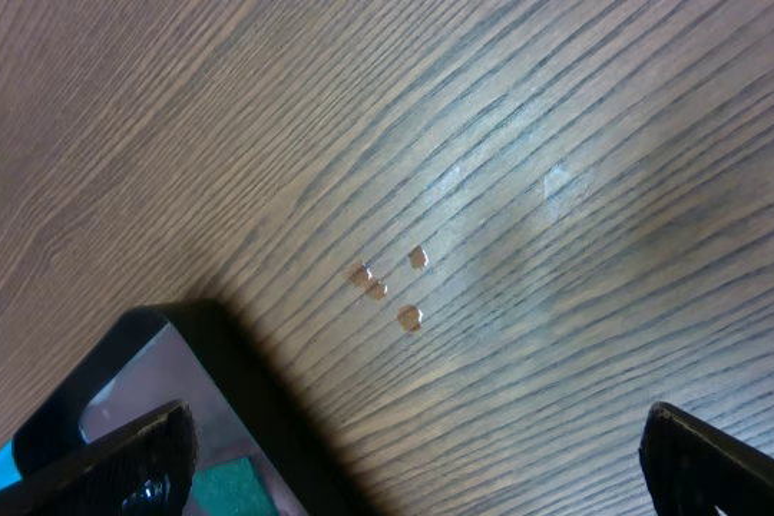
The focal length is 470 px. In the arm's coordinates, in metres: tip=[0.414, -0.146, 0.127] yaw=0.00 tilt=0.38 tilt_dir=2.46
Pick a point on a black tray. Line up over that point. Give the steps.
Black tray: at (235, 380)
Spot straight below the gripper: (502, 280)
Offset right in the image ~ -0.134 m
Offset up in the image ~ -0.060 m
Image right, in the arm's axes = (cos(yaw), sin(yaw)) = (cos(0.00), sin(0.00)) = (1.000, 0.000)
Image up, in the arm's axes = (-sin(yaw), cos(yaw)) = (0.000, 1.000)
Move = offset right * image right + offset up * image up = -0.134 * (1.000, 0.000) + (-0.060) * (0.000, 1.000) = (-0.134, -0.060) m
Target = tip + move = (0.414, -0.146) + (-0.134, -0.060) = (0.280, -0.206) m
Length of the move = sqrt((-0.134)**2 + (-0.060)**2) = 0.147 m
Lined up already (within 0.02 m)? 0.147 >= 0.02, so no
